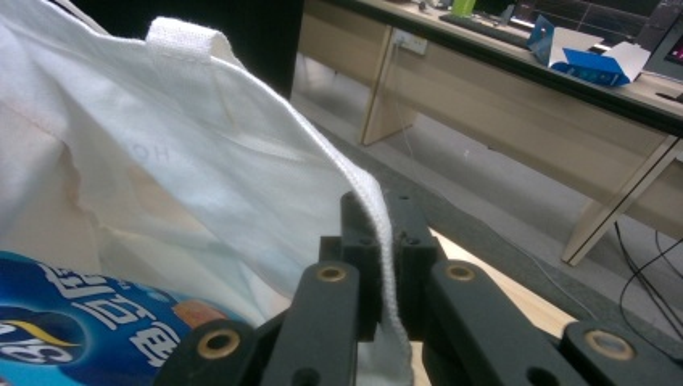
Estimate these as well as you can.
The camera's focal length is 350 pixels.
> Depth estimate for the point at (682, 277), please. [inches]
63 in
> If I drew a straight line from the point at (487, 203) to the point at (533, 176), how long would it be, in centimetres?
54 cm
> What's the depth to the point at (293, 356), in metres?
0.05 m
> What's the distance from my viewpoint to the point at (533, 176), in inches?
83 in
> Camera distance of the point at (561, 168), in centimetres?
143 cm
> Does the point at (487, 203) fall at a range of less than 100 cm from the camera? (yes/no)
No
